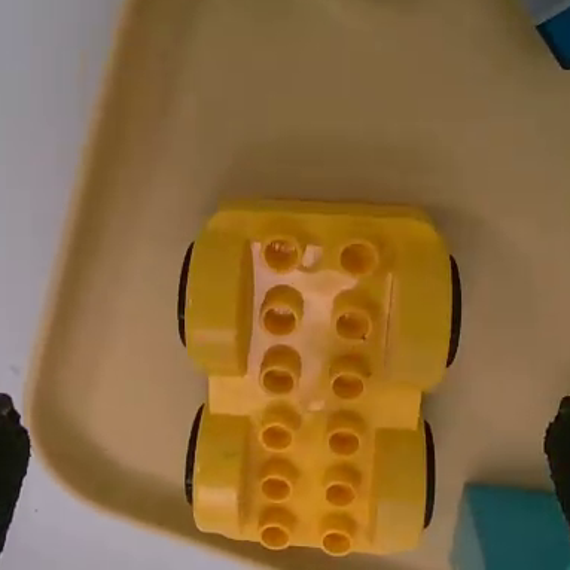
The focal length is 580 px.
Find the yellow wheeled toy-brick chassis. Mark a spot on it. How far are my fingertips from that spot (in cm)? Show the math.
Where the fingertips would meet: at (283, 429), depth ≈ 9.5 cm
Yellow wheeled toy-brick chassis: at (313, 371), depth ≈ 14.0 cm
Ahead = object depth - fingertip depth = 14.0 - 9.5 = 4.5 cm
Right of the fingertips ≈ 0.7 cm
Down from the fingertips ≈ 0.2 cm
Distance = √(ahead² + right² + down²) = √(4.5² + 0.7² + 0.2²) = 4.6 cm
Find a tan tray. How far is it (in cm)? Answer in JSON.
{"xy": [357, 107], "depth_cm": 13.9}
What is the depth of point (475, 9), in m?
0.129
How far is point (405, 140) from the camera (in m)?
0.140
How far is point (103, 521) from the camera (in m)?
0.192
